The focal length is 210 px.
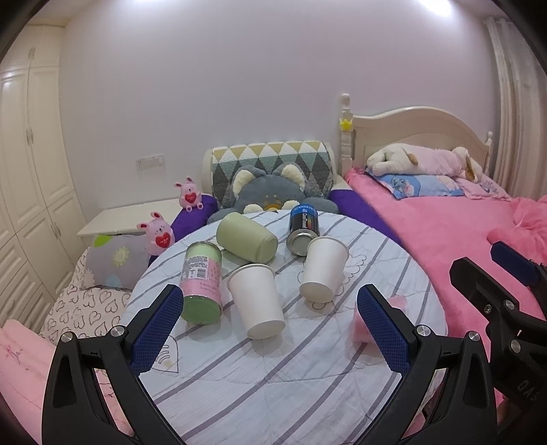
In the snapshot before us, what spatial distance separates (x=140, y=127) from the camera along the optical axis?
109.8 cm

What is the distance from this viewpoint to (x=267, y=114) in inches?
43.81

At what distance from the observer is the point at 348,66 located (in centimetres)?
93.3

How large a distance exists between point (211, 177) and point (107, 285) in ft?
2.763

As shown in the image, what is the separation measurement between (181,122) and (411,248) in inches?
53.48

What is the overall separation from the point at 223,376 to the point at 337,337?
15.6 centimetres

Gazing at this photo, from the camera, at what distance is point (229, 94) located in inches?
40.91

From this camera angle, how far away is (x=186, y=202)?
937 millimetres

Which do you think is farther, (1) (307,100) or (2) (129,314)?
(1) (307,100)

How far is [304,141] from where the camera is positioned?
116.6 cm

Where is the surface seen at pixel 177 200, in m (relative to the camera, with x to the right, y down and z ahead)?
(-0.644, -0.178, 1.384)

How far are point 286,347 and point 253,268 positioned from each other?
11.7 cm

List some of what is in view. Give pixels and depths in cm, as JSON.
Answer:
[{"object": "green cup", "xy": [246, 241], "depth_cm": 37.4}, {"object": "grey cat cushion", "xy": [270, 192], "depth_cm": 98.6}, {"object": "pink-green can", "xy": [201, 280], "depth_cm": 27.3}, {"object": "striped cloth", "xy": [273, 376], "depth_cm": 20.4}, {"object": "dark can", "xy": [303, 229], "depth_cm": 37.5}]

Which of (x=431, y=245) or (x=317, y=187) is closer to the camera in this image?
(x=431, y=245)

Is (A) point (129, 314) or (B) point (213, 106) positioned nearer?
(A) point (129, 314)

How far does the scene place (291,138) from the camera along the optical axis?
1.194 meters

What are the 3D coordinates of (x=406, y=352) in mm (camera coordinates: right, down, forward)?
(51, 47, 55)

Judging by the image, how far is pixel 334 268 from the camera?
0.295m
